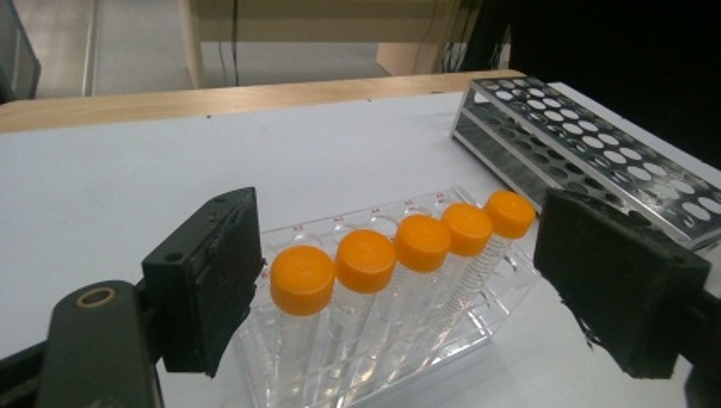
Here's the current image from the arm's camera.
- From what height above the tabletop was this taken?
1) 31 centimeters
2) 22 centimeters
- 2
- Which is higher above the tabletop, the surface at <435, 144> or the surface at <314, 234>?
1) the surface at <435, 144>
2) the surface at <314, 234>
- 2
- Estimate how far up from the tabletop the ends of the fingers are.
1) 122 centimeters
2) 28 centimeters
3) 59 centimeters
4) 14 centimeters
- 4
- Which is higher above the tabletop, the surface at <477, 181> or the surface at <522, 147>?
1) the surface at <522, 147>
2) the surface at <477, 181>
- 1
